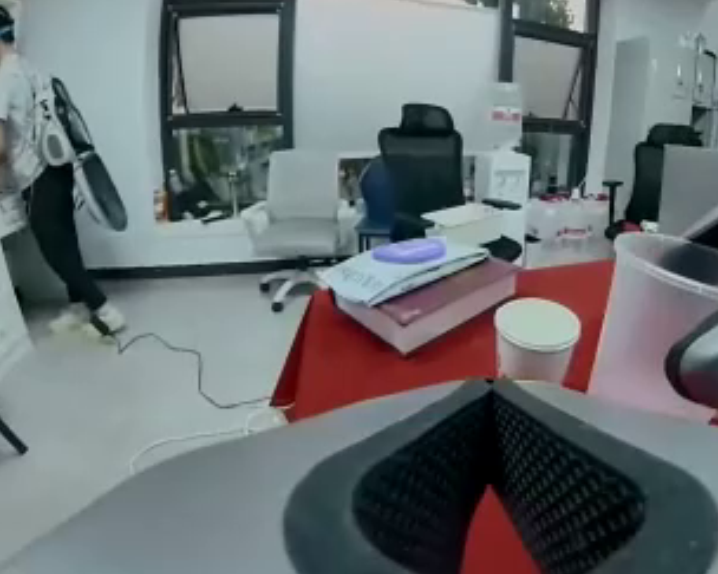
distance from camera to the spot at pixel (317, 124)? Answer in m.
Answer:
2.52
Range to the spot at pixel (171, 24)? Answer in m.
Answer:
2.16
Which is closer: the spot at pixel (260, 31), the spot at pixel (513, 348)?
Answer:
spot at pixel (513, 348)
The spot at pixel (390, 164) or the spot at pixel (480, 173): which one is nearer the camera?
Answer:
spot at pixel (390, 164)
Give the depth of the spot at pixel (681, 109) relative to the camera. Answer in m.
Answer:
1.81
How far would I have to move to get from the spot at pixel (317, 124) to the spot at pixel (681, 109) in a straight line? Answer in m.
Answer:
2.92
